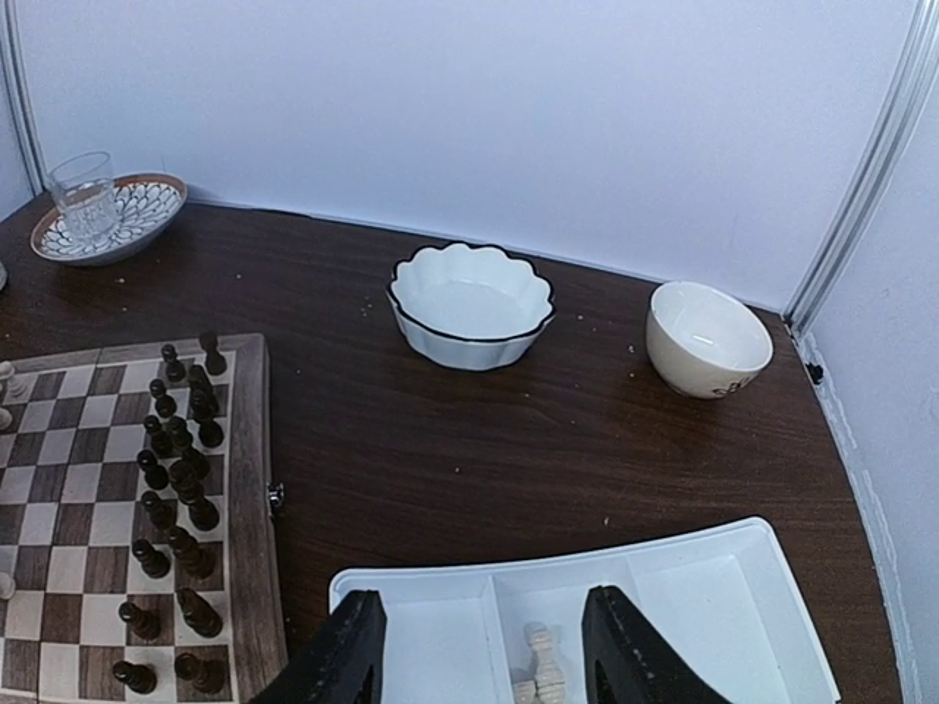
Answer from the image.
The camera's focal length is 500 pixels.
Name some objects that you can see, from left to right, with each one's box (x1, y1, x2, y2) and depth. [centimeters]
1. wooden chess board: [0, 334, 286, 704]; 18.1 cm
2. patterned plate: [31, 173, 188, 267]; 52.3 cm
3. clear glass cup: [50, 151, 119, 245]; 40.4 cm
4. black chess piece: [112, 660, 157, 694]; 16.0 cm
5. black chess piece: [119, 601, 161, 641]; 18.3 cm
6. black chess piece: [132, 538, 170, 579]; 20.9 cm
7. black chess piece: [136, 449, 169, 490]; 25.2 cm
8. black chess piece: [141, 491, 176, 531]; 23.3 cm
9. black chess piece: [144, 415, 173, 458]; 27.0 cm
10. black chess piece: [148, 378, 178, 419]; 29.0 cm
11. black chess piece: [161, 343, 186, 383]; 31.4 cm
12. black chess piece: [169, 527, 216, 579]; 22.0 cm
13. black chess piece: [175, 653, 226, 694]; 17.4 cm
14. black chess piece: [176, 588, 223, 638]; 18.1 cm
15. black chess piece: [182, 447, 211, 481]; 26.6 cm
16. black chess piece: [200, 331, 227, 375]; 32.4 cm
17. white divided tray: [330, 518, 839, 704]; 27.0 cm
18. white scalloped bowl: [387, 243, 555, 371]; 45.0 cm
19. white round bowl: [647, 282, 773, 399]; 43.3 cm

